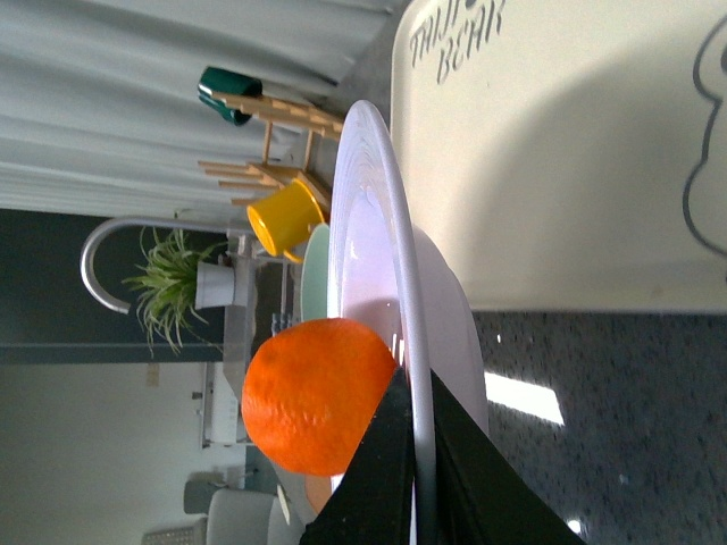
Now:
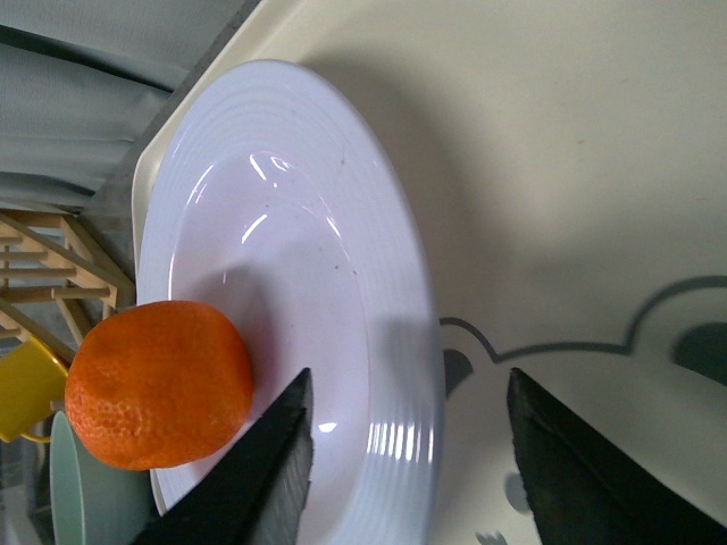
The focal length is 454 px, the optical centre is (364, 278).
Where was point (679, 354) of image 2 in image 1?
out of view
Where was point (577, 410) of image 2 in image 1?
on the gripper
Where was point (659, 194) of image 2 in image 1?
out of view
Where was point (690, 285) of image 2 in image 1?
out of view
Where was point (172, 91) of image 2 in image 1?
out of view
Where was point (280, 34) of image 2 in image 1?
out of view
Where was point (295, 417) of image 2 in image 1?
on the gripper
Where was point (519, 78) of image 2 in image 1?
out of view
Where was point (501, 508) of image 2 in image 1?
out of view
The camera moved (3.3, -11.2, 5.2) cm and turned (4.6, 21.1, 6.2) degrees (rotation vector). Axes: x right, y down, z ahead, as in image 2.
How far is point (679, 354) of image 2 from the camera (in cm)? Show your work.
Match in image 1: out of view, so can't triangulate
Estimated depth ≈ 9.9 cm
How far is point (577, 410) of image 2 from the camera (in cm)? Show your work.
Match in image 1: it moves with the camera, so can't triangulate
Estimated depth ≈ 11.6 cm
